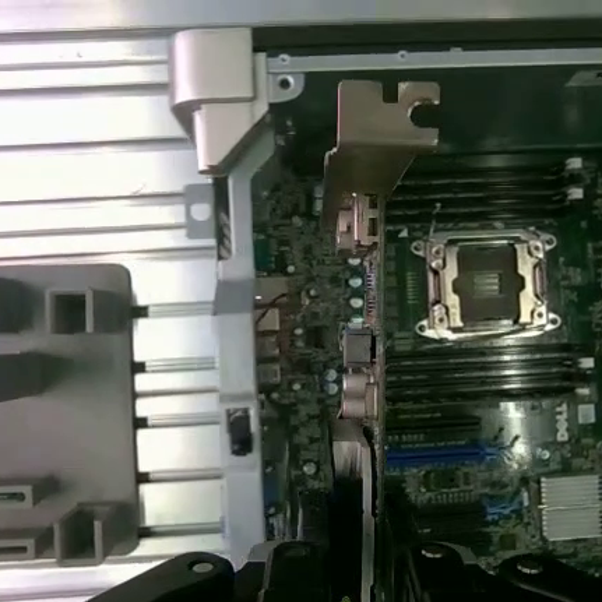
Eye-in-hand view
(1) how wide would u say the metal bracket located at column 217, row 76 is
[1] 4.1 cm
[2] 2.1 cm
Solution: 1
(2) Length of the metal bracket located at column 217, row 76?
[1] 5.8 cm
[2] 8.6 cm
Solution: 1
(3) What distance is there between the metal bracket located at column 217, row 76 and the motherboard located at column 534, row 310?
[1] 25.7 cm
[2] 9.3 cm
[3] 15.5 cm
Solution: 1
